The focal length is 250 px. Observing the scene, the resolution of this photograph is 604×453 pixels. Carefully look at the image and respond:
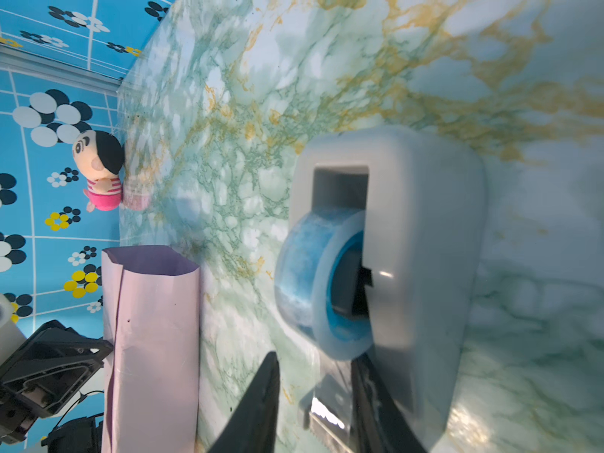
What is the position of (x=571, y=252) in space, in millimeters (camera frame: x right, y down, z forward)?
(83, 7, 75)

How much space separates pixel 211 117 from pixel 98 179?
51.3 centimetres

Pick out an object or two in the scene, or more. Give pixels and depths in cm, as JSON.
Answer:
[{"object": "dispenser", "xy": [422, 234], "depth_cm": 6.6}, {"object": "tape", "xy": [308, 282], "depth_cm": 7.3}]

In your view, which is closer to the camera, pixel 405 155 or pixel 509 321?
pixel 405 155

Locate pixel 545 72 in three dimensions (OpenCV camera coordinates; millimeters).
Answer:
(77, -46, 77)

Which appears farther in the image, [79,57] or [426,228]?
[79,57]

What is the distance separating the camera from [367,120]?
124 millimetres

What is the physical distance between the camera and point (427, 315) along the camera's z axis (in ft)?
0.246

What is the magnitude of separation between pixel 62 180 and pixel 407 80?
886mm

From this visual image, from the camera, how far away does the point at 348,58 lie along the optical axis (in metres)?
0.131

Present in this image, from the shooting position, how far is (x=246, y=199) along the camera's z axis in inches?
8.10

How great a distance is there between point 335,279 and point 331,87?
4.27 inches

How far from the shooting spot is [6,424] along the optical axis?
0.265 m

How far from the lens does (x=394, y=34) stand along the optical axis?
0.369ft

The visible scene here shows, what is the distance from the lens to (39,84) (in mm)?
627

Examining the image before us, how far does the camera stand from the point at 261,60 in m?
0.187

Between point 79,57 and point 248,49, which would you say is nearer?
point 248,49
